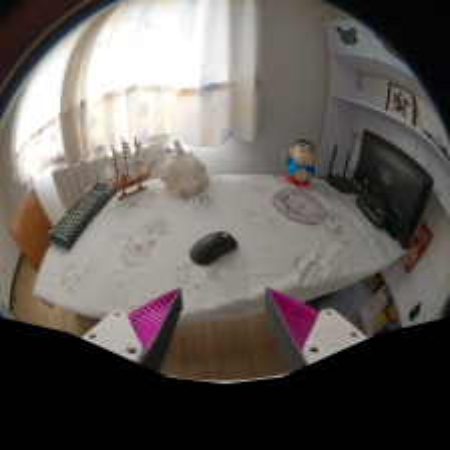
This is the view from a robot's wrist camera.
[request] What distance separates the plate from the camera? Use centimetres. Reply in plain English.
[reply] It's about 63.2 centimeters away.
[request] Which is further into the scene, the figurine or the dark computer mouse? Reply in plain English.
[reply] It's the figurine.
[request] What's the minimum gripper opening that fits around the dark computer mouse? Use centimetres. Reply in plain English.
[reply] The dark computer mouse: about 6.4 centimeters.
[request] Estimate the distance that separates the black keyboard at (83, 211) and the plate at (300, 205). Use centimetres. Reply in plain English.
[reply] roughly 80.7 centimeters
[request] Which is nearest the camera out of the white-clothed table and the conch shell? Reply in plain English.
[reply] That would be the white-clothed table.
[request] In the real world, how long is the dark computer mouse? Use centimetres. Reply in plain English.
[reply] It measures roughly 12.2 centimeters.
